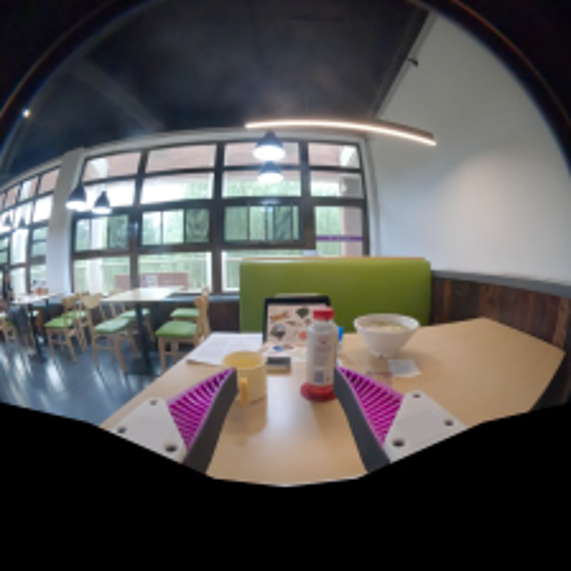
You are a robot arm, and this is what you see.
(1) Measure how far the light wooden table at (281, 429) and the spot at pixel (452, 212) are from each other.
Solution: 1.77m
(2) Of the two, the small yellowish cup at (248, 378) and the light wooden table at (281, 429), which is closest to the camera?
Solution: The light wooden table
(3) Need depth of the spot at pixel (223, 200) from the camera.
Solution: 2.94m
